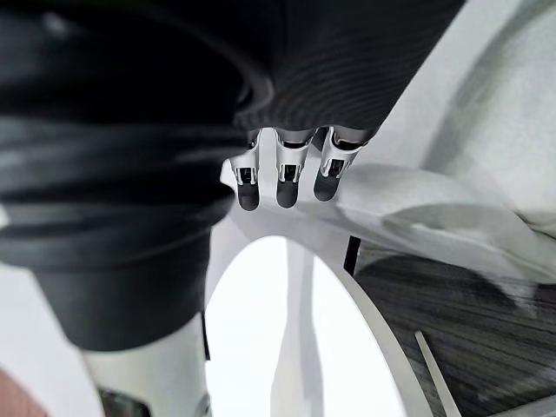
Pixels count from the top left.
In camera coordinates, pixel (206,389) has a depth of 3.2 in.
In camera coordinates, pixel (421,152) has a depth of 13.5 in.
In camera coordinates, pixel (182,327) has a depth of 2.6 in.
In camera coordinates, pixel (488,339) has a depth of 21.8 in.
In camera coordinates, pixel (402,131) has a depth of 14.8 in.
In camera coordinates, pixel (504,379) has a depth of 20.2 in.
